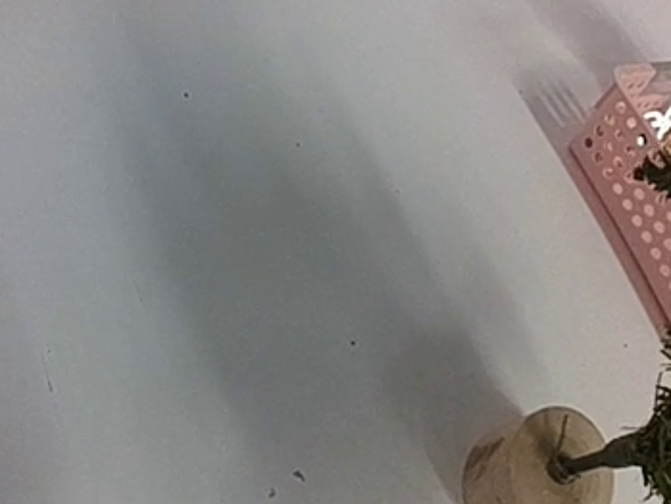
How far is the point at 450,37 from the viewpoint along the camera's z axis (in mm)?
537

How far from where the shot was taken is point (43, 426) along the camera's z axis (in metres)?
0.292

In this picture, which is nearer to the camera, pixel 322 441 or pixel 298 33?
pixel 322 441

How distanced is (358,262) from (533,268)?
0.441 feet

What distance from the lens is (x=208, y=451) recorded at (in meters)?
0.316

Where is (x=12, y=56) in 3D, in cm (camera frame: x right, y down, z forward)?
(-21.1, -12.9, 38.1)

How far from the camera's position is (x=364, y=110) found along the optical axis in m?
0.461

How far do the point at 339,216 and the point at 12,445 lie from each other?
0.771ft

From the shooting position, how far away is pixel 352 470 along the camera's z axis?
338mm

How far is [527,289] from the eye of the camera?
437mm

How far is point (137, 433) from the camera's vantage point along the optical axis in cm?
30.8

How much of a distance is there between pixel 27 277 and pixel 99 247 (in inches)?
1.72

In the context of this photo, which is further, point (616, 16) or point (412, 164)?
point (616, 16)

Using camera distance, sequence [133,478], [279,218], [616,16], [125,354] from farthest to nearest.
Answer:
[616,16]
[279,218]
[125,354]
[133,478]

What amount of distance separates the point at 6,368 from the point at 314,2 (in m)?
0.360

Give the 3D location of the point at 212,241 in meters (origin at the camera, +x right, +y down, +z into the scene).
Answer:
(-0.071, -0.006, 0.372)

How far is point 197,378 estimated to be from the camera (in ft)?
1.090

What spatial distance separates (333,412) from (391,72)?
0.881 ft

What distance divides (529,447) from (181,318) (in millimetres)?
198

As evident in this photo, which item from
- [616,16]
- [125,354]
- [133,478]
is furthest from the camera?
[616,16]

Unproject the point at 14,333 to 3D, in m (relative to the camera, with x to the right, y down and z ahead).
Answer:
(-0.164, 0.043, 0.307)

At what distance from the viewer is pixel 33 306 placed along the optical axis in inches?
12.48

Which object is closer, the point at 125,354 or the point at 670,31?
the point at 125,354
